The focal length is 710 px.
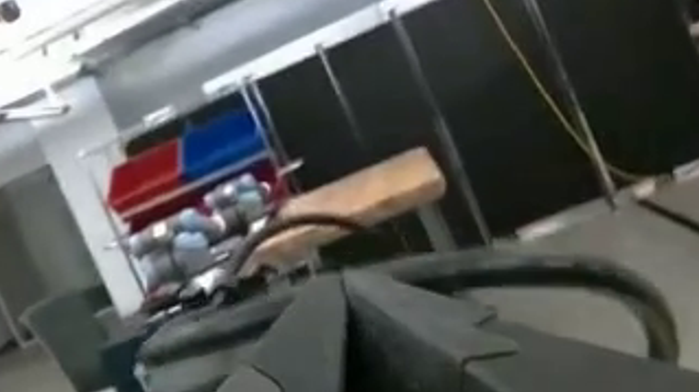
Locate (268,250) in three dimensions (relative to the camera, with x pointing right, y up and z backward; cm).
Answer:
(-27.6, -18.2, -235.3)

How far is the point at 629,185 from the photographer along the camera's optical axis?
447.8 centimetres

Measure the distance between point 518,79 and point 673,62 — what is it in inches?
34.83

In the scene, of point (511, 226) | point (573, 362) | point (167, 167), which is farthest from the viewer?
point (511, 226)

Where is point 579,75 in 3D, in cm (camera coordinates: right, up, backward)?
(136.5, 72.7, -440.5)

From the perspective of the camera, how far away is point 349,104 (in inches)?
177.34

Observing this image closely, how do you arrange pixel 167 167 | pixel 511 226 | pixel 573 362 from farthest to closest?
pixel 511 226 → pixel 167 167 → pixel 573 362

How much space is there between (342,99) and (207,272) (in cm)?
214.7

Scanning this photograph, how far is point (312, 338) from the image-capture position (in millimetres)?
82

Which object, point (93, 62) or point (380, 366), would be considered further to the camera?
point (93, 62)

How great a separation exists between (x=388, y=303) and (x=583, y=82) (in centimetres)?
458.8

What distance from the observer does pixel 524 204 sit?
4558 mm

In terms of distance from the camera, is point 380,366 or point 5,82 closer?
point 380,366

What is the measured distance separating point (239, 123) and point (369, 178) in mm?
1232

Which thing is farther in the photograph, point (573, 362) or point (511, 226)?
point (511, 226)

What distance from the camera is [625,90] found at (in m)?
4.403

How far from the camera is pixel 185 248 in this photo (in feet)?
8.412

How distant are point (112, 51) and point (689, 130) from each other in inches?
146.32

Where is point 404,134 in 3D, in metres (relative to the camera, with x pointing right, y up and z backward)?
(0.328, 0.387, -4.502)

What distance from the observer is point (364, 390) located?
81mm

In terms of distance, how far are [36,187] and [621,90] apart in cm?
387.3

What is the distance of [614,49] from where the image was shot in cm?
437.0

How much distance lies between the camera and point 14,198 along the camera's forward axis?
4.777 metres
